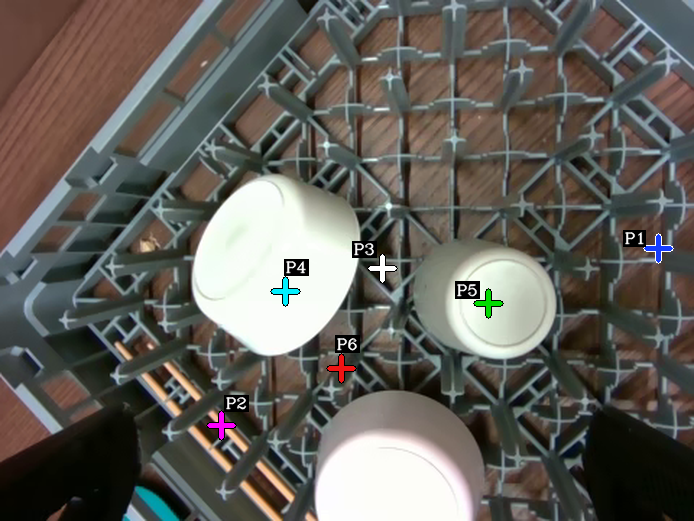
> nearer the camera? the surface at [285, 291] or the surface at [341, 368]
surface at [285, 291]
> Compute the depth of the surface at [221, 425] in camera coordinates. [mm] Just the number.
384
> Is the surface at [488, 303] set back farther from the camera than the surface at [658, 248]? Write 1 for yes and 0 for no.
0
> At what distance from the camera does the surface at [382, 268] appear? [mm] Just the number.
368
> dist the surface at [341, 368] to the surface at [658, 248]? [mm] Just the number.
250
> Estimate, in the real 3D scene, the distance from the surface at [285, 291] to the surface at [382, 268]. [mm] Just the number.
121
